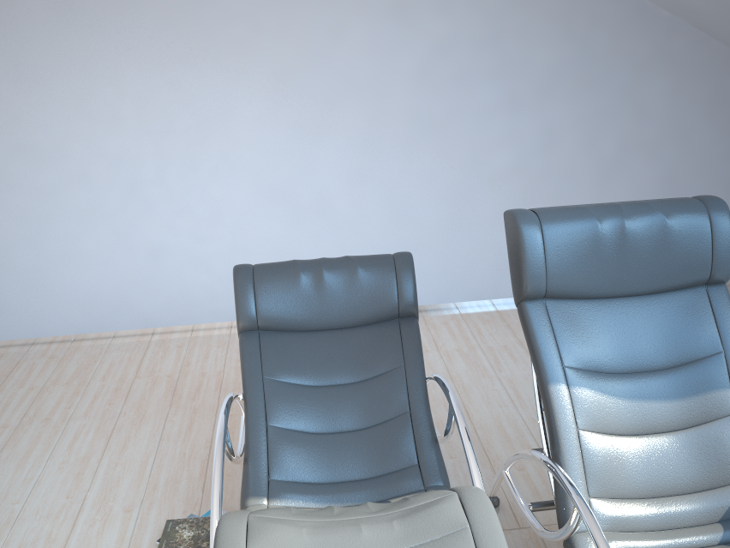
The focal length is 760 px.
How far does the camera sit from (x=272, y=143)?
15.2ft

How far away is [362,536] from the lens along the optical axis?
6.05 feet

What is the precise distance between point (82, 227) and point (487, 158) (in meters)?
2.53

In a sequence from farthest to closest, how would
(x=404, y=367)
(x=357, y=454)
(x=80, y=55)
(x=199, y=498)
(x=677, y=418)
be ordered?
1. (x=80, y=55)
2. (x=199, y=498)
3. (x=404, y=367)
4. (x=357, y=454)
5. (x=677, y=418)

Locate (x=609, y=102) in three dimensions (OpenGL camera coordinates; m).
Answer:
(1.53, 1.07, -4.74)

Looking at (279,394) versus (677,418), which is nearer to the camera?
(677,418)

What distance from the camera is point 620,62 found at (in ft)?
15.3

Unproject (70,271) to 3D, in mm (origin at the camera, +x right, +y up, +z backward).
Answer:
(-1821, 15, -4749)

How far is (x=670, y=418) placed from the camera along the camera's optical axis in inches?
93.6

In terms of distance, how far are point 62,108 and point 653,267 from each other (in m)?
3.45

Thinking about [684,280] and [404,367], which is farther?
[404,367]

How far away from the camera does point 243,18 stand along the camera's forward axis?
4.38 metres

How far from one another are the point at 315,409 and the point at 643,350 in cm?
117

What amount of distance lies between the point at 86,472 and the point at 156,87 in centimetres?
222

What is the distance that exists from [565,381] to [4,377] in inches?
134

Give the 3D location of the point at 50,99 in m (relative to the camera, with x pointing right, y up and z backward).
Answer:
(-1.80, 1.00, -4.42)

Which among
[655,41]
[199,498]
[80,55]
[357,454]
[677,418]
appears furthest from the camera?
[655,41]

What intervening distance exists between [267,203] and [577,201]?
1990mm

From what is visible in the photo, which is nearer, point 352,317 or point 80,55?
point 352,317

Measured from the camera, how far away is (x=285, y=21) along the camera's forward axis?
4.41 meters

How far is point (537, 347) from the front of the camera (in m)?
2.40

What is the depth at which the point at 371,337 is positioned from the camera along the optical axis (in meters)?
2.99

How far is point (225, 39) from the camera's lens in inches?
174
